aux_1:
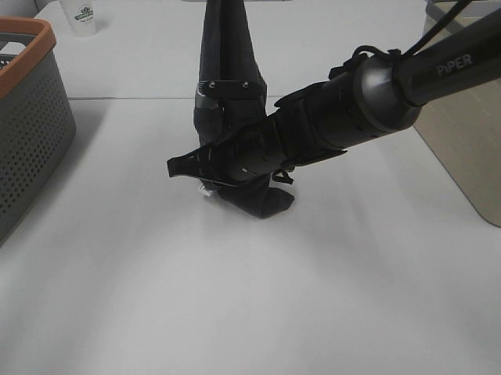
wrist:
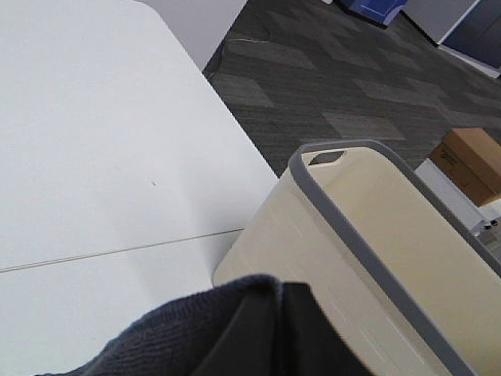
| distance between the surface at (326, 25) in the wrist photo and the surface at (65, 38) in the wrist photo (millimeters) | 4408 |
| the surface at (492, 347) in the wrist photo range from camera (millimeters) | 637 |
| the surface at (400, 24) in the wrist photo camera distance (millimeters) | 6782 |
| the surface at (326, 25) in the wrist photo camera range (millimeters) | 4916 |
